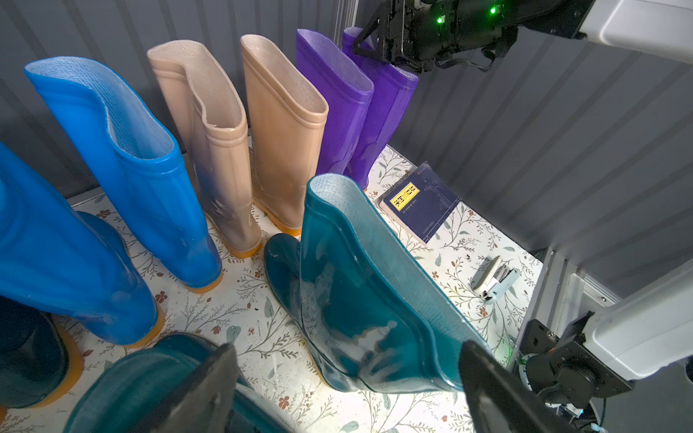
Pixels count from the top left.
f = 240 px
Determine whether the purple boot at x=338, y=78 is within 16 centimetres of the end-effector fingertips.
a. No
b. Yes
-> a. No
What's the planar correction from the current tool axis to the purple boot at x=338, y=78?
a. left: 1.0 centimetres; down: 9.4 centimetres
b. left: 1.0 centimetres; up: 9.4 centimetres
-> b. left: 1.0 centimetres; up: 9.4 centimetres
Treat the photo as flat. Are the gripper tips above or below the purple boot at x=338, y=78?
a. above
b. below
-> b. below
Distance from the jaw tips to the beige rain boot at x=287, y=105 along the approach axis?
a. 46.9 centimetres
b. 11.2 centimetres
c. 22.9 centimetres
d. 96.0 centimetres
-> c. 22.9 centimetres
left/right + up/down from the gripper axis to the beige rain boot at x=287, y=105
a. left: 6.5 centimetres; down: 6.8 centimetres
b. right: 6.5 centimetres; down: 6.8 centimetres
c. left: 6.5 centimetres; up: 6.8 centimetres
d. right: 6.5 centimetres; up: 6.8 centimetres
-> c. left: 6.5 centimetres; up: 6.8 centimetres
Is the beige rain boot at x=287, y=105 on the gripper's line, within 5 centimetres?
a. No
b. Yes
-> a. No
